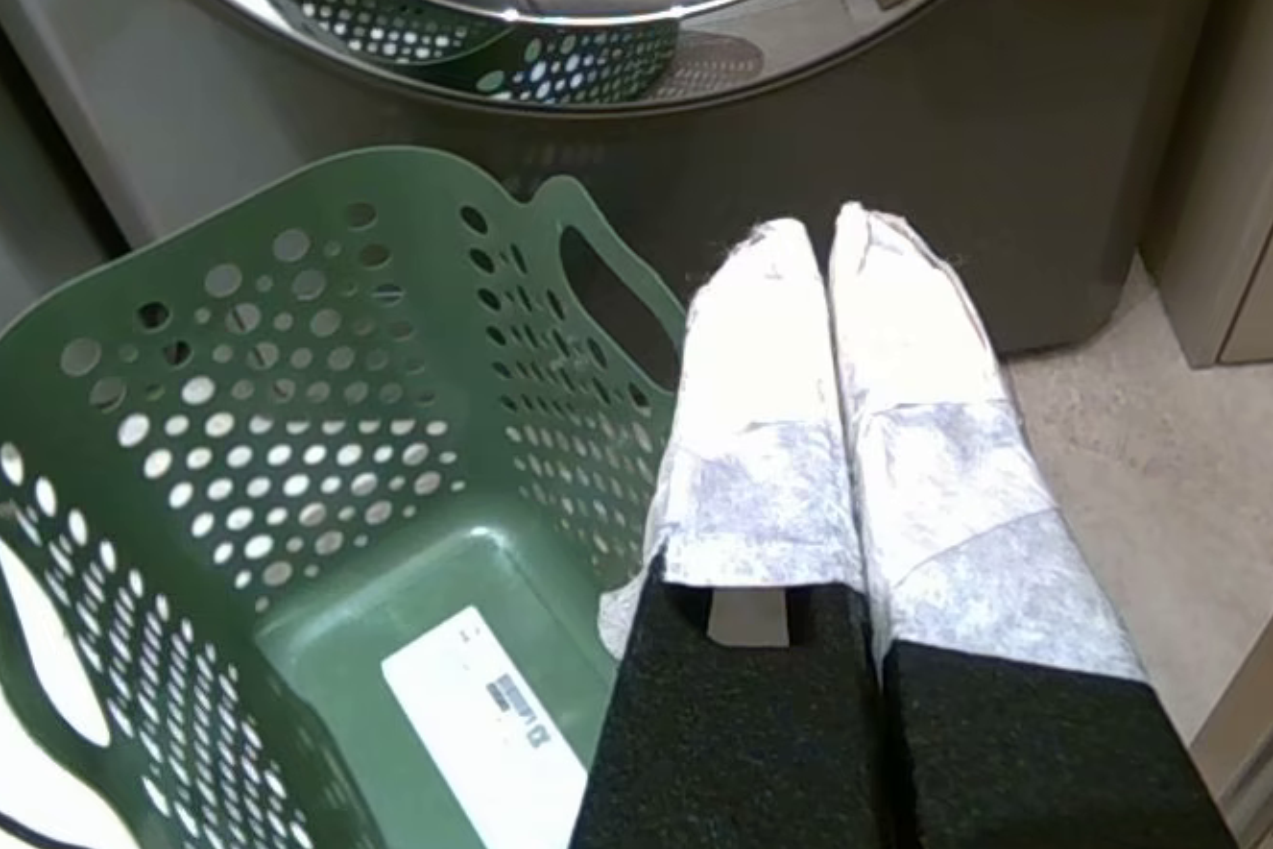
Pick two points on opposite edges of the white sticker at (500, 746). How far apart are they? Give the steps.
Real size ≈ 6.8 cm
Edges: (446, 780), (550, 717)
Apparent size = √((550 - 446)² + (780 - 717)²) = 122 px
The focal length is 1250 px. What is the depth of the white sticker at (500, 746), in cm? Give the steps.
Depth = focal length × real size / apparent size = 1250 × 6.8 / 122 = 69.7 cm
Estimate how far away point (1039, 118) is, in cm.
70.1
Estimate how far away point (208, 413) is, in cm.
67.2
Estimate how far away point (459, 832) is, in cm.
70.0
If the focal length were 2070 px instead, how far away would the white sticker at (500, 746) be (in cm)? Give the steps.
Depth = focal length × real size / apparent size = 2070 × 6.8 / 122 = 115.4 cm
